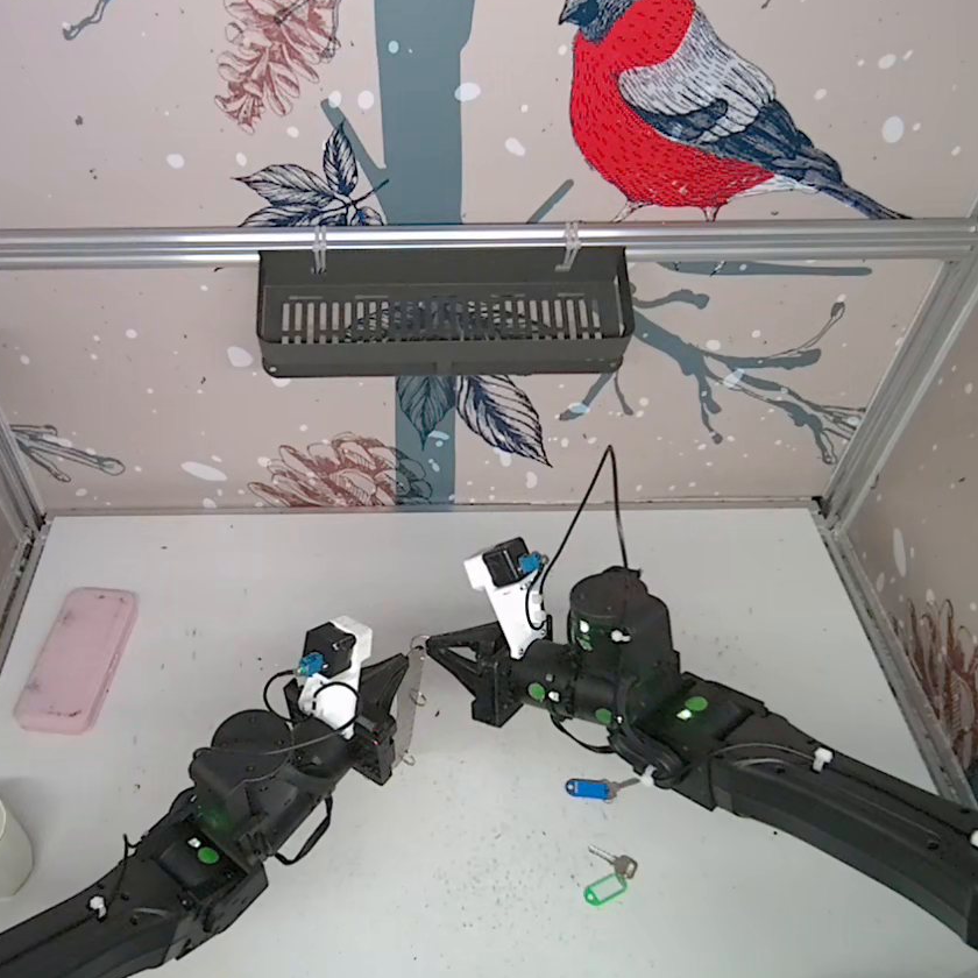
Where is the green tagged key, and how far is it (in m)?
(606, 888), 0.883 m
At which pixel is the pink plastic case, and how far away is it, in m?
(66, 689), 1.030 m
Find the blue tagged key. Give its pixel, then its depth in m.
(601, 791), 0.952 m
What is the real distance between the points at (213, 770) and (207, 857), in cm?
8.1
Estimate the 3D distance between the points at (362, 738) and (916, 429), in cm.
90.6
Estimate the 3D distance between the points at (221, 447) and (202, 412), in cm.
6.4
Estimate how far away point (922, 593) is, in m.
1.074
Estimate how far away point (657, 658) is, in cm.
61.8
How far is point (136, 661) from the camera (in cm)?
109.3
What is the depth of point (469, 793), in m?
0.958
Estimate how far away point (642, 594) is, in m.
0.621
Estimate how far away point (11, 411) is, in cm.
117.2
